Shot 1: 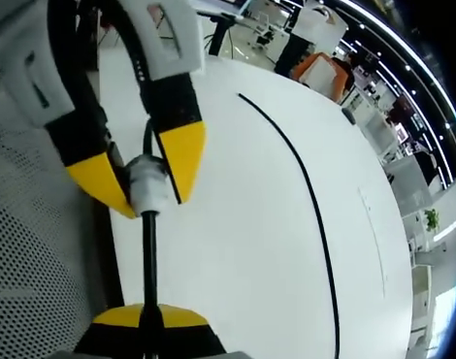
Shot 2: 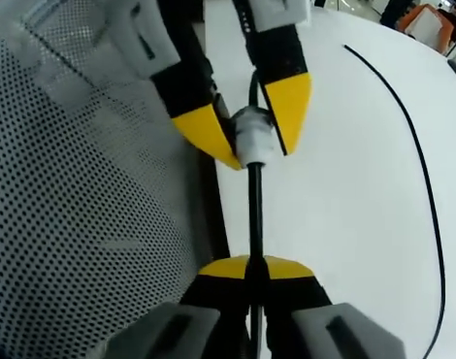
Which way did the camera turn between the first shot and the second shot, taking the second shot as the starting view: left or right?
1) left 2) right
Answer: 2
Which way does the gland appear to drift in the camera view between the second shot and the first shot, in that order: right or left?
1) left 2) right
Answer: 1
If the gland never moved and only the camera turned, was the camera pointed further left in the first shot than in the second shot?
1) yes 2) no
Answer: 2
